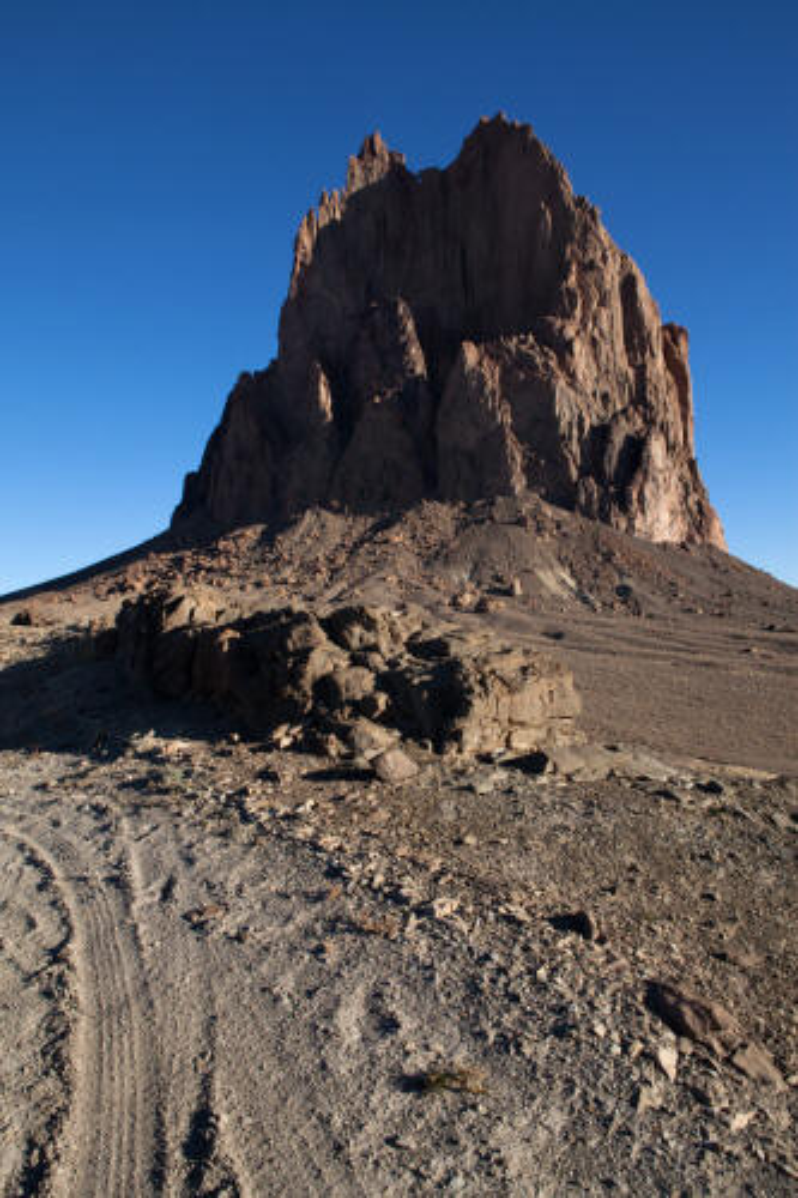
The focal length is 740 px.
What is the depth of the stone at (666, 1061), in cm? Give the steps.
Endpoints: (669, 1045), (669, 1081)
True size ≈ 25.3 cm
Apparent size = 1081 - 1045 = 36 px
Depth = focal length * true size / apparent size = 740 * 25.3 / 36 = 520.1 cm
